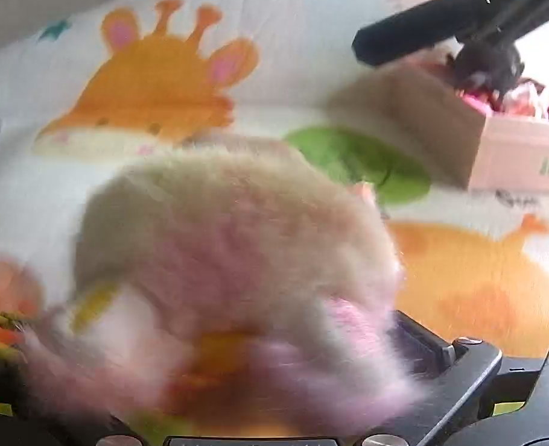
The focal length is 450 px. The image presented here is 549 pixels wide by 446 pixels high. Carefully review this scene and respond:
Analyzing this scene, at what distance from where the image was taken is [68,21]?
18.24 inches

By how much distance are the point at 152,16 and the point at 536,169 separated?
426mm

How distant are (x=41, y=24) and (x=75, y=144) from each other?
0.805 m

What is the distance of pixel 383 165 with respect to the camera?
38.9 centimetres

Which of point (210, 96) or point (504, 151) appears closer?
point (504, 151)

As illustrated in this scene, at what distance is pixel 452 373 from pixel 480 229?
252 millimetres

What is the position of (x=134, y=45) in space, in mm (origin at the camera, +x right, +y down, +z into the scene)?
(-153, -195, 453)

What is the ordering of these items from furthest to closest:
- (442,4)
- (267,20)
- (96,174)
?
1. (267,20)
2. (96,174)
3. (442,4)

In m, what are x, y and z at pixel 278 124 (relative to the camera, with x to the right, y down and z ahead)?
(0.004, -0.101, 0.455)

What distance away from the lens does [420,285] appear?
251 millimetres

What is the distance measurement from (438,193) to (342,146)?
0.355 feet

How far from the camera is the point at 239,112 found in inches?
18.94

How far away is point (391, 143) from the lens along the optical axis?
1.426 feet

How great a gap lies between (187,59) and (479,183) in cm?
32.4

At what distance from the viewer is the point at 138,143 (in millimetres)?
395

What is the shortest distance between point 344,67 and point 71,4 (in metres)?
0.813

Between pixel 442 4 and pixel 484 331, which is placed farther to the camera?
pixel 484 331

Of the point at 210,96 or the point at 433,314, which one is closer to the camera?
the point at 433,314

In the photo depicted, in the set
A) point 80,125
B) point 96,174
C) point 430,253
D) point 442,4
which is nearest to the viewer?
point 442,4

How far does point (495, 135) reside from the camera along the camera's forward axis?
33.2 centimetres

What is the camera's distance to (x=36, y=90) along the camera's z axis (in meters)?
0.446

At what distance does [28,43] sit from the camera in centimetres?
44.8

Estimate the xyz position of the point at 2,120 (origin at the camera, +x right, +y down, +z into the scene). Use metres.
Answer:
(-0.313, -0.116, 0.443)
